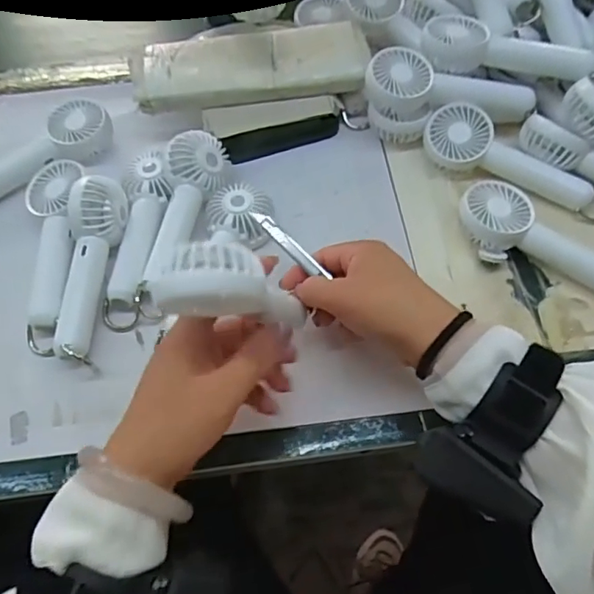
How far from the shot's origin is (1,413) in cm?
38.9

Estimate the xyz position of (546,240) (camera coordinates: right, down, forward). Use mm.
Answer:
(194, -44, 417)

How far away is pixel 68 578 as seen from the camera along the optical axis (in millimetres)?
264

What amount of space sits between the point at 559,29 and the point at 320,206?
263mm

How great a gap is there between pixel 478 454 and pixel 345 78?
1.136 ft

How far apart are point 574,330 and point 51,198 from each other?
1.416 ft

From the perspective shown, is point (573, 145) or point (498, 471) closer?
point (498, 471)

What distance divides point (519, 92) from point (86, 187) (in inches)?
14.72

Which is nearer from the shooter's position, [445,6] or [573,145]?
[573,145]

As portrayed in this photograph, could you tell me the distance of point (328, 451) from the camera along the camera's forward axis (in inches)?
14.59

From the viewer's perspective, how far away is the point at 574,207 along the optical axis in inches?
17.72

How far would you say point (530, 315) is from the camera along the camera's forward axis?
1.360 feet

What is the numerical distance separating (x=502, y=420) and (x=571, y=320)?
0.161m

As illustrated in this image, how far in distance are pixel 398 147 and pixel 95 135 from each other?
0.924 ft

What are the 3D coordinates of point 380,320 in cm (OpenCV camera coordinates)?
(5.3, 1.5, 33.9)

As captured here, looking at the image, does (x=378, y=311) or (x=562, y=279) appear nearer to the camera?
(x=378, y=311)

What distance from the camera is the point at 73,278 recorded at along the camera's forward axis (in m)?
0.410

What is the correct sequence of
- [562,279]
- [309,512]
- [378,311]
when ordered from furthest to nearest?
[309,512], [562,279], [378,311]

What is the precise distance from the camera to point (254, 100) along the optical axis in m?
0.484

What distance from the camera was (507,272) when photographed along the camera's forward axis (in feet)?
1.420

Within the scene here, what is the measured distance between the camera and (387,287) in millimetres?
346

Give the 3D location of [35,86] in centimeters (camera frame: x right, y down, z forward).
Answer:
(-27.5, -22.2, 56.6)

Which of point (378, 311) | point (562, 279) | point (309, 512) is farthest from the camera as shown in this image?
point (309, 512)
